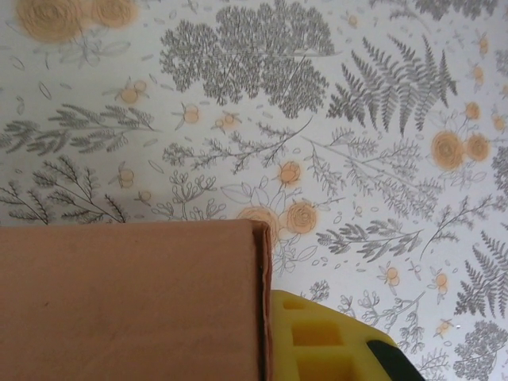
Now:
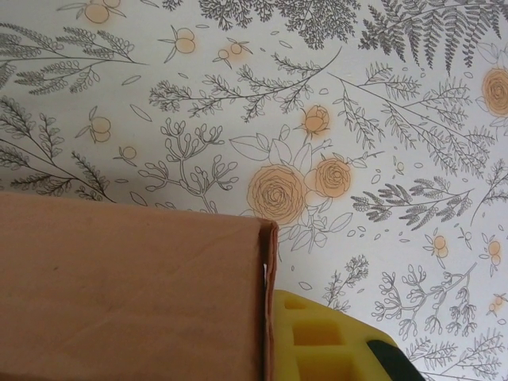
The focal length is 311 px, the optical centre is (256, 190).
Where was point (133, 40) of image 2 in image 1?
[154, 113]
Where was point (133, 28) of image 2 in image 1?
[154, 105]
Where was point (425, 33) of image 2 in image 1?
[383, 104]
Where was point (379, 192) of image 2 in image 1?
[339, 230]
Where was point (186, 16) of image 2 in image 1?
[192, 96]
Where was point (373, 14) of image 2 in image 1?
[339, 91]
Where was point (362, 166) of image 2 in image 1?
[326, 209]
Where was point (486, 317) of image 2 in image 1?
[433, 339]
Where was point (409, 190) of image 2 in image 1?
[365, 229]
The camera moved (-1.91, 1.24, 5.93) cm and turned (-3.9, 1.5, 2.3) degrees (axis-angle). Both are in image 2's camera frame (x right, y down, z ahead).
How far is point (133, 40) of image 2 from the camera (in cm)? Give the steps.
In image 1: (154, 113)
Lens distortion: small
With the camera's turn undone = (154, 113) rotated by (3.9, -1.5, -2.3) degrees = (139, 94)
Disparity in y = 94 − 40 = 54 px
Pixels from centre = 94 − 190 = -96 px
Depth = (focal length × move down − pixels from centre × move ahead) ÷ disparity = (311 × 1.24 − (-96) × 5.93) ÷ 54 = (385.64 − (-569.28)) ÷ 54 = 954.92 ÷ 54 = 17.7 cm
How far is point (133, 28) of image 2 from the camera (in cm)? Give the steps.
In image 1: (154, 105)
Lens distortion: small
With the camera's turn undone = (154, 105) rotated by (3.9, -1.5, -2.3) degrees = (139, 85)
Disparity in y = 85 − 28 = 57 px
Pixels from centre = 85 − 190 = -105 px
Depth = (focal length × move down − pixels from centre × move ahead) ÷ disparity = (311 × 1.24 − (-105) × 5.93) ÷ 57 = (385.64 − (-622.65)) ÷ 57 = 1008.29 ÷ 57 = 17.7 cm
